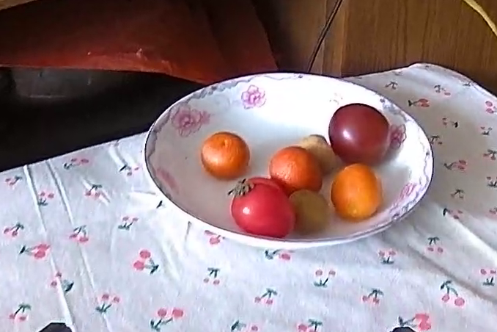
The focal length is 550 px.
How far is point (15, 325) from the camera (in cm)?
26.9
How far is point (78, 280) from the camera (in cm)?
29.6
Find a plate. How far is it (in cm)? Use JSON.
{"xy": [270, 112], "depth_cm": 40.6}
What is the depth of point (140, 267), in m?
0.305
